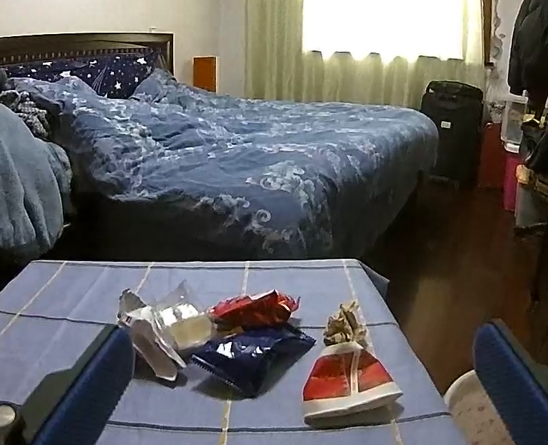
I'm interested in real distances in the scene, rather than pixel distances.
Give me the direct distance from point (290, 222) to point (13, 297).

52.1 cm

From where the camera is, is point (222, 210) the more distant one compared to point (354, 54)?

no

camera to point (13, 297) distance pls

54.7 cm

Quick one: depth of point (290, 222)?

81.4 cm

